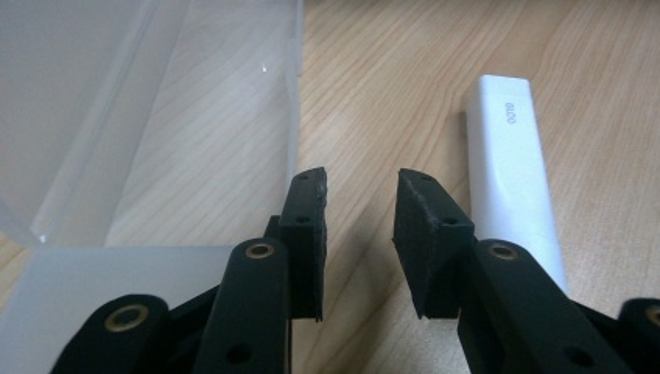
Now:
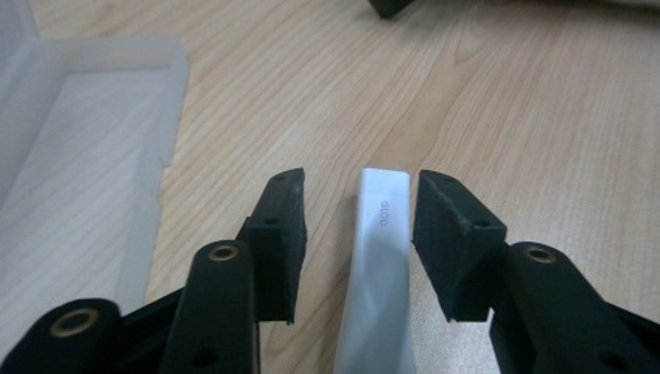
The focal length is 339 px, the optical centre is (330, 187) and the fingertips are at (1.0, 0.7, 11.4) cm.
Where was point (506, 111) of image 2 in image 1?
[614, 38]
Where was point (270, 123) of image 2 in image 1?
[368, 47]
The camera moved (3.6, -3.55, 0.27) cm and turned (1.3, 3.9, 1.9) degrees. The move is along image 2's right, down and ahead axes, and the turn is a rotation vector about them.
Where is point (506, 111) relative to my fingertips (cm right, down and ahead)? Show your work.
Match in image 1: (614, 38)
Lens distortion: small
Without the rotation = (614, 38) rotated by (-1.3, -3.9, -1.9) degrees = (570, 46)
Shift in y = 46 − 111 = -65 px
Pixels from centre = 46 − 187 = -141 px
Depth = (focal length × move down − pixels from centre × move ahead) / shift = (339 × (-3.55) − (-141) × 0.27) / (-65) = (-1203.45 − (-38.07)) / (-65) = -1165.38 / (-65) = 17.9 cm
Right of the camera = (x − centre x) × depth / focal length = (506 − 330) × 17.9 / 339 = 9.3 cm
Down from the camera = (y − centre y) × depth / focal length = (111 − 187) × 17.9 / 339 = -4.0 cm
Offset = (right, down, depth) − fingertips = (9.3, -4.0, 17.9) − (1.0, 0.7, 11.4) = (8.3, -4.7, 6.5) cm
Would closing now pinch that exact spot? no
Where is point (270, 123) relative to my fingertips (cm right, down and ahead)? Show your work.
Match in image 1: (368, 47)
Lens distortion: small
Without the rotation = (368, 47) rotated by (-1.3, -3.9, -1.9) degrees = (340, 56)
Shift in x = 340 − 270 = 70 px
Pixels from centre = 340 − 330 = 10 px
Depth = (focal length × move right − pixels from centre × move ahead) / shift = (339 × 3.6 − 10 × 0.27) / 70 = (1220.4 − 2.7) / 70 = 1217.7 / 70 = 17.4 cm
Right of the camera = (x − centre x) × depth / focal length = (270 − 330) × 17.4 / 339 = -3.1 cm
Down from the camera = (y − centre y) × depth / focal length = (123 − 187) × 17.4 / 339 = -3.3 cm
Offset = (right, down, depth) − fingertips = (-3.1, -3.3, 17.4) − (1.0, 0.7, 11.4) = (-4.1, -4.0, 6.0) cm
Would closing now pinch that exact spot? no
